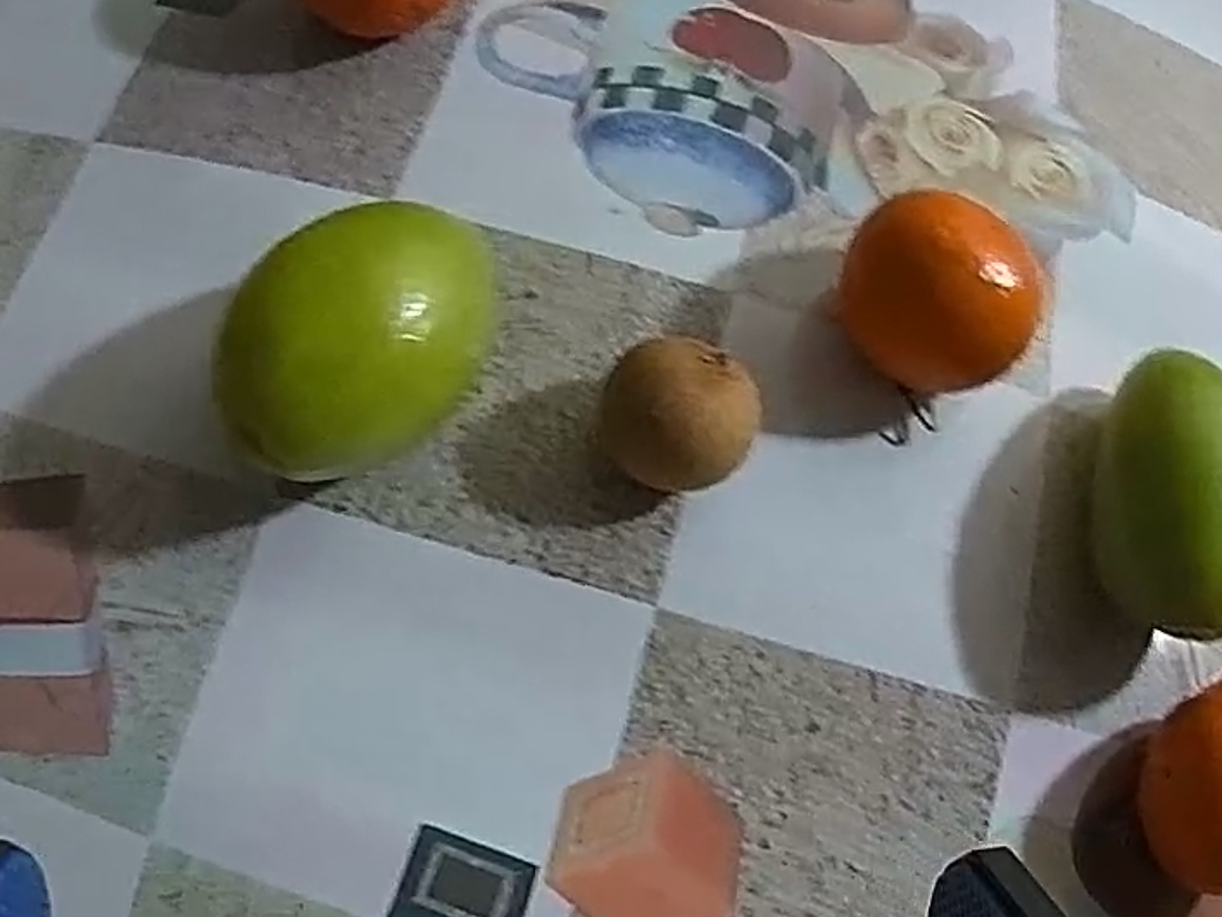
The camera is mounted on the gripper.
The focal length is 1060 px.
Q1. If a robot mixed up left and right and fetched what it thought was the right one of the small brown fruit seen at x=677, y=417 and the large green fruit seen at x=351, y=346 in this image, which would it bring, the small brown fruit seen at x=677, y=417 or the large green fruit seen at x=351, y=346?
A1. the large green fruit

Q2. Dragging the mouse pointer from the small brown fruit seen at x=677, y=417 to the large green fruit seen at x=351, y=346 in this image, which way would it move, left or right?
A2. left

